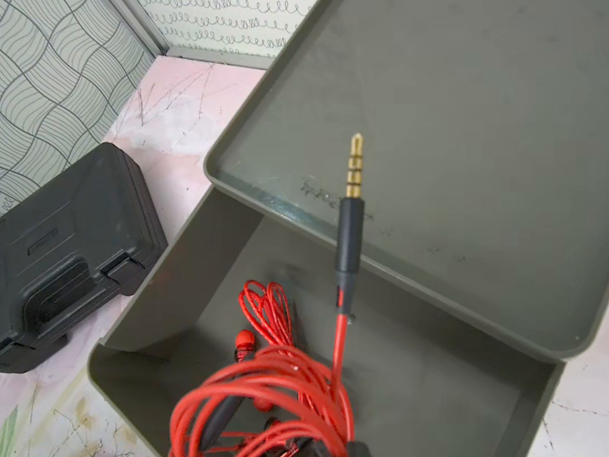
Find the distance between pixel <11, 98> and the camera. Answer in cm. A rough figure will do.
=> The camera is 57 centimetres from pixel <11, 98>.
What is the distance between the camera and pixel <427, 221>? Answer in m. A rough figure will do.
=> Roughly 0.17 metres from the viewpoint.
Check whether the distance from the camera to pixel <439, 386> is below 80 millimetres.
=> no
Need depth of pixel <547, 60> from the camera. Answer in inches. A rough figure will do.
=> It's about 7 inches away.
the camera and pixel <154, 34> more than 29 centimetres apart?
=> yes
